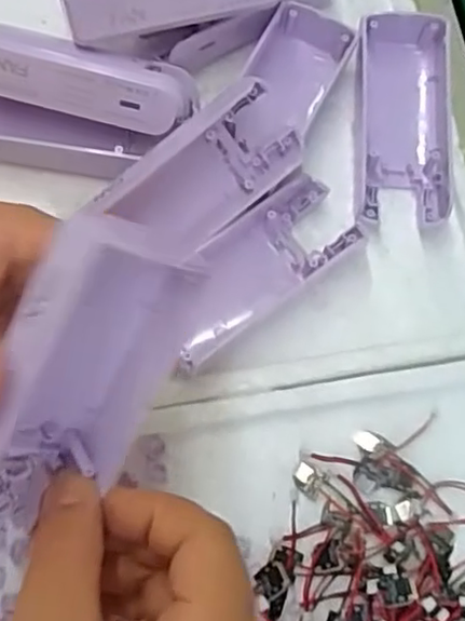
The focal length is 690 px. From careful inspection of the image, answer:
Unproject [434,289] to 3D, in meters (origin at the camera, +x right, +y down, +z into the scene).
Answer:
(0.099, -0.010, 0.342)

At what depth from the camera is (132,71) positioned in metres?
0.31

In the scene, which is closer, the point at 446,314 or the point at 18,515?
the point at 18,515

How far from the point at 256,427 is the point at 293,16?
212 millimetres

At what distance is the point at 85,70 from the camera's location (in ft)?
1.03

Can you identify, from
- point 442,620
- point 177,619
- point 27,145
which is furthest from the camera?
point 27,145

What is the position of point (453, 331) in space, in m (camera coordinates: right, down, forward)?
(0.104, 0.009, 0.329)

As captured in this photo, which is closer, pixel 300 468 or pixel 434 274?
pixel 300 468

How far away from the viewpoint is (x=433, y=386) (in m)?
0.32

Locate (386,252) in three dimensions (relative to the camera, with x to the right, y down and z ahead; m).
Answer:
(0.076, -0.029, 0.344)

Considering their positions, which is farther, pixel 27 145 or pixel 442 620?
pixel 27 145

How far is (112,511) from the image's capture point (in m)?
0.22

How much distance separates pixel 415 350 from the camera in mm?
325

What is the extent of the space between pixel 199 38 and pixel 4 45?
95 mm

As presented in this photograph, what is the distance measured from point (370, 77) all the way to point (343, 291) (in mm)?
121

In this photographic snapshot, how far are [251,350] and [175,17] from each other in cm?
16.1

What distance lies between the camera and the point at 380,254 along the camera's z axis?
343 mm

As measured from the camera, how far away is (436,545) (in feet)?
1.01

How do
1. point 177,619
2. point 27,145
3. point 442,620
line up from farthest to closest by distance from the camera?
point 27,145
point 442,620
point 177,619

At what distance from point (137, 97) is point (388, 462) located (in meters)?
0.20

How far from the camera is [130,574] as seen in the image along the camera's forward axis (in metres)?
0.23

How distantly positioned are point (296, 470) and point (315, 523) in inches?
0.91

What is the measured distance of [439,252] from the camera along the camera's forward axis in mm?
349
